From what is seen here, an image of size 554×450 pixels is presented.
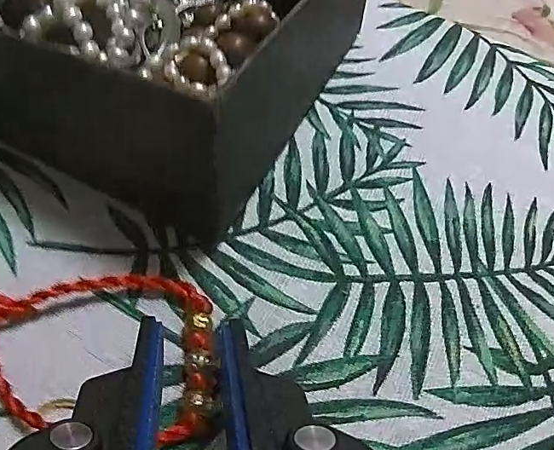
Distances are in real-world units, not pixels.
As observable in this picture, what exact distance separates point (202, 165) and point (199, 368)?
0.166 ft

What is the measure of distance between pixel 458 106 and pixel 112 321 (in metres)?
0.152

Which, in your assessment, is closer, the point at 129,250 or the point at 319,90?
the point at 129,250

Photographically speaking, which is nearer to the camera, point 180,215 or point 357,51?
point 180,215

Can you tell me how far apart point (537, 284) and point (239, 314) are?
95 mm

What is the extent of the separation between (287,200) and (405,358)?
0.199 ft

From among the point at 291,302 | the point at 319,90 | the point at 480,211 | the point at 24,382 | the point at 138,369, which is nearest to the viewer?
the point at 138,369

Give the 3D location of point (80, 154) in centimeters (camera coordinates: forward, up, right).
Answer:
(14.8, 2.1, -5.8)

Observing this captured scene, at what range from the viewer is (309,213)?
162 mm

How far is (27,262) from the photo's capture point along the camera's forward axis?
143mm

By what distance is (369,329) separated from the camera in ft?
0.465

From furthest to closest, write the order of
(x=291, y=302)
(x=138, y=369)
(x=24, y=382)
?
(x=291, y=302)
(x=24, y=382)
(x=138, y=369)

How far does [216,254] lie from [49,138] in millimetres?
63

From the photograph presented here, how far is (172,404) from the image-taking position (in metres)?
0.125

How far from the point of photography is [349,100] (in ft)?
0.638

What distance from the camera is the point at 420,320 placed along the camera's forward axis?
144mm

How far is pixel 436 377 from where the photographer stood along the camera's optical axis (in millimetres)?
134

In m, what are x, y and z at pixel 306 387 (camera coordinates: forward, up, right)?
(0.131, -0.041, 0.008)

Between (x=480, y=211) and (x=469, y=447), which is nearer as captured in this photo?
(x=469, y=447)

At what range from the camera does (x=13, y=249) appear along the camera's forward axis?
0.477 feet

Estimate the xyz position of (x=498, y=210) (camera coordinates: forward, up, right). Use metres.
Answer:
(0.169, 0.005, 0.076)

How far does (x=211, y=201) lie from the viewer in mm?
134
